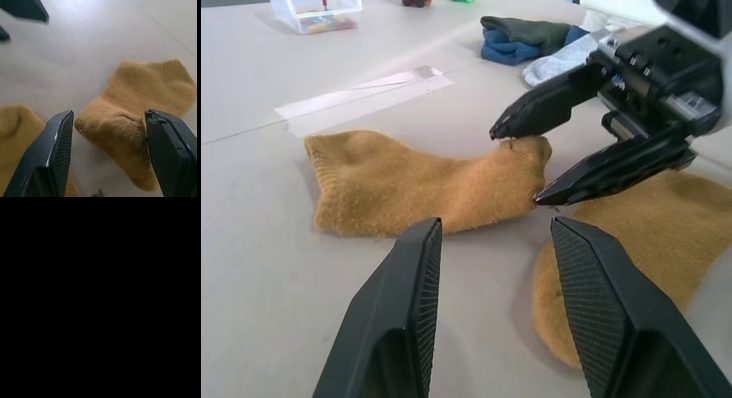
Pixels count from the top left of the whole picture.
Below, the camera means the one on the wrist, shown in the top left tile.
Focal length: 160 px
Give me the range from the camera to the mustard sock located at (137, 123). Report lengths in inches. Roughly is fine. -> 4
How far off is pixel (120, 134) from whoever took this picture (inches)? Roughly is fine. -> 3
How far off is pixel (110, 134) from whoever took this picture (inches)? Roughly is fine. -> 3
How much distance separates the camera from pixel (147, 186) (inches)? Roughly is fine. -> 3
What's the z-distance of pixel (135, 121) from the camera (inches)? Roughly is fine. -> 4
